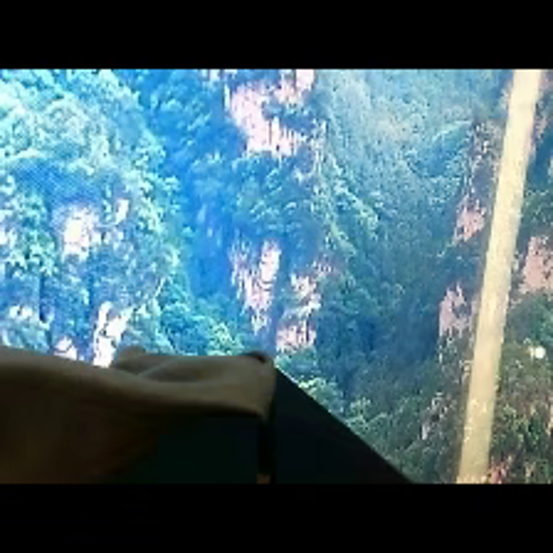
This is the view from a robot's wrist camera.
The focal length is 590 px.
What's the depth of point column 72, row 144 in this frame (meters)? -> around 0.304 m
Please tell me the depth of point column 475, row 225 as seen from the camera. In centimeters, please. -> around 40.5 cm
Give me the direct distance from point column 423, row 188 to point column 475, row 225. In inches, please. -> around 1.9 in
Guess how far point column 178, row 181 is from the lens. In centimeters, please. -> around 32.6 cm
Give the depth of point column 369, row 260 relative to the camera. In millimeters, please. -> around 375 mm
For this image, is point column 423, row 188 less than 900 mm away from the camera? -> yes
